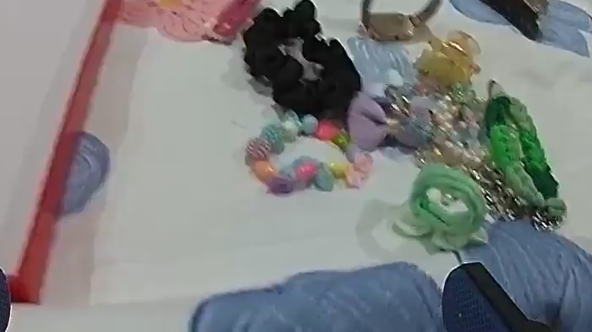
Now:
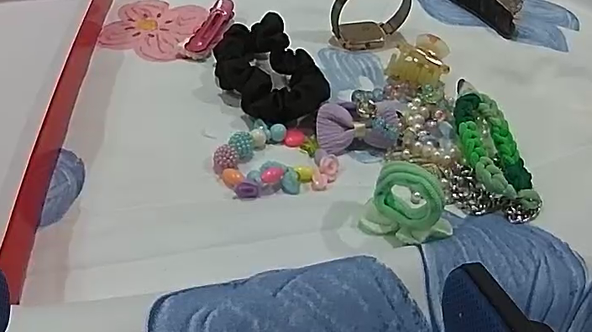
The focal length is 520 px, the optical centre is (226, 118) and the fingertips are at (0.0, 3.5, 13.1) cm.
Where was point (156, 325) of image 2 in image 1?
out of view
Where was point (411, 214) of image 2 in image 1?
[449, 219]
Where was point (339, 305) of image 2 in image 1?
[382, 314]
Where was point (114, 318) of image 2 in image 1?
[146, 319]
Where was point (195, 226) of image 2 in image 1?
[227, 223]
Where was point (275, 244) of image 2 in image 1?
[310, 245]
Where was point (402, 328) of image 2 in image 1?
out of view
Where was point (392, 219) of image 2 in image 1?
[427, 223]
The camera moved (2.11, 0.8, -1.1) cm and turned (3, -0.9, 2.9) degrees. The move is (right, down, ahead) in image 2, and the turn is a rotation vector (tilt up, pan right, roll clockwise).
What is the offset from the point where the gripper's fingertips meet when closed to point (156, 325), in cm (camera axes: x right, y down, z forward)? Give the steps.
In image 1: out of view, so can't triangulate
Depth ~ 17.0 cm
Right of the camera ~ -2.4 cm
Down from the camera ~ 7.2 cm
Offset = (right, down, depth) - fingertips = (-2.4, 7.2, 17.0) - (0.0, 3.5, 13.1) = (-2.4, 3.7, 3.9) cm
If I closed now, would that point be between the fingertips? no
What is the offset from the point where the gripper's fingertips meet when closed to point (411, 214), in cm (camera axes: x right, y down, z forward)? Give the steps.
In image 1: (449, 219)
Lens distortion: too large to triangulate
Depth ~ 21.7 cm
Right of the camera ~ 8.2 cm
Down from the camera ~ 4.2 cm
Offset = (right, down, depth) - fingertips = (8.2, 4.2, 21.7) - (0.0, 3.5, 13.1) = (8.2, 0.7, 8.6) cm
If I closed now, would that point be between the fingertips? no
